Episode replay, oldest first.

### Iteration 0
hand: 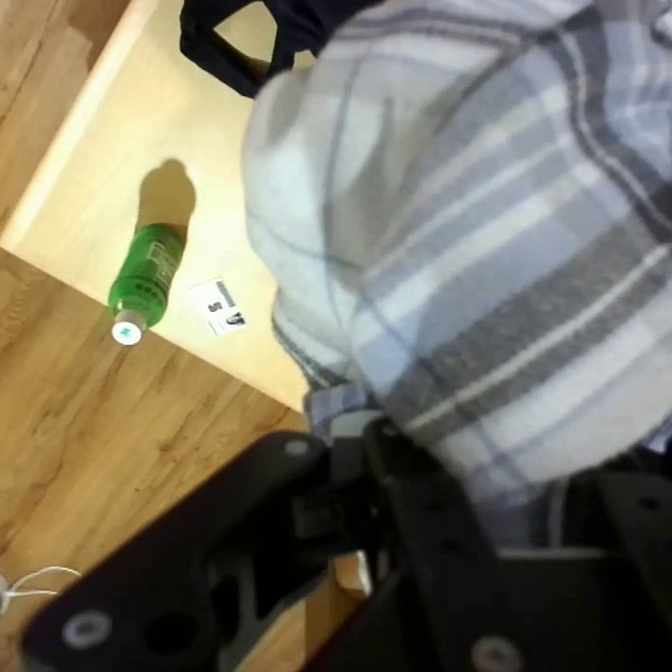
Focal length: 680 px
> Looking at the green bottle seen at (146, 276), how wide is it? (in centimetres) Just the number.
6.0

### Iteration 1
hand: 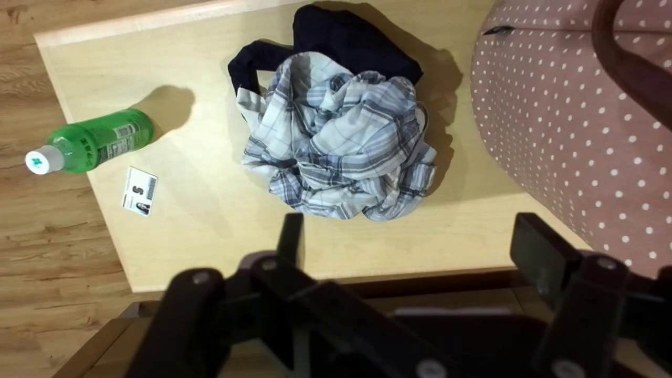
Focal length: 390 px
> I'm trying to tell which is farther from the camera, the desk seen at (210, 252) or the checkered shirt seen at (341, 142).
desk
